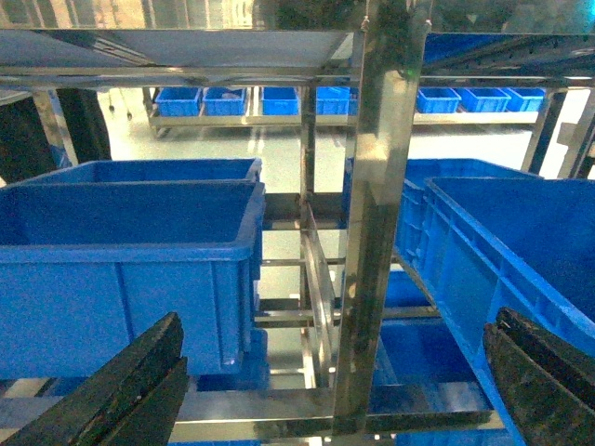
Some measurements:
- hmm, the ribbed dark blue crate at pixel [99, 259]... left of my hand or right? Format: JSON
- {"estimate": "left"}
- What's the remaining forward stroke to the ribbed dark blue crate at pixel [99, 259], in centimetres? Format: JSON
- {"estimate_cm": 22.8}
